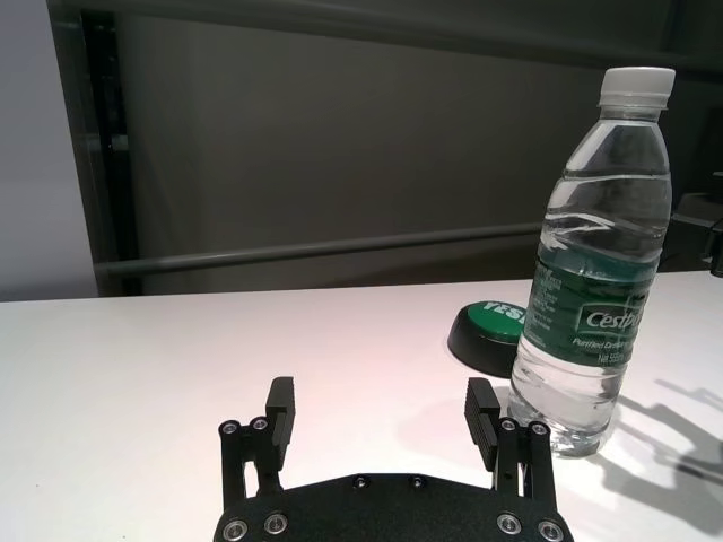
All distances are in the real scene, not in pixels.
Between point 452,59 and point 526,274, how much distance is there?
633mm

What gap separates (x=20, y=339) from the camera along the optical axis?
376mm

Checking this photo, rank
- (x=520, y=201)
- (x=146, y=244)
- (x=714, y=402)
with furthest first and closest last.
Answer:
(x=520, y=201) → (x=146, y=244) → (x=714, y=402)

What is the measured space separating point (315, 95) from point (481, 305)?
628 millimetres

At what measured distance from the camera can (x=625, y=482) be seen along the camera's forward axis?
26.5 centimetres

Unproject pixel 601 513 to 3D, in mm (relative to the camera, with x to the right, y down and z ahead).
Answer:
(136, 136, 244)

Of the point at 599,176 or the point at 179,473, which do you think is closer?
the point at 599,176

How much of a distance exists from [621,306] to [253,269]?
0.817 metres

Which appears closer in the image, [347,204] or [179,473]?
[179,473]

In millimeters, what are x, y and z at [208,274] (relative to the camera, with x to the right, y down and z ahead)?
(-315, 10, 934)

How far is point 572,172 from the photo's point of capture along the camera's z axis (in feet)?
0.814

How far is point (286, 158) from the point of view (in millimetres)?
891

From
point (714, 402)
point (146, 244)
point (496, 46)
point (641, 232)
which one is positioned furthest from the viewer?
point (146, 244)

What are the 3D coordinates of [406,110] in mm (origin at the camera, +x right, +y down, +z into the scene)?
(103, -342, 943)

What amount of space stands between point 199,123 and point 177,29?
0.153 meters

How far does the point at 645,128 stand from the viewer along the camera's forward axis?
0.732 ft

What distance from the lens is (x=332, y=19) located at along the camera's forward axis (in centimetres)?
62.1

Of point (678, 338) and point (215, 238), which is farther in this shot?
point (215, 238)

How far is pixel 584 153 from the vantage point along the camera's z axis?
0.244 m

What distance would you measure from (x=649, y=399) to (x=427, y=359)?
0.570ft

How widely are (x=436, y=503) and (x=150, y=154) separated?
2.787 ft

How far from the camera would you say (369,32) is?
0.652 m

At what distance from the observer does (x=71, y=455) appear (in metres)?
0.265
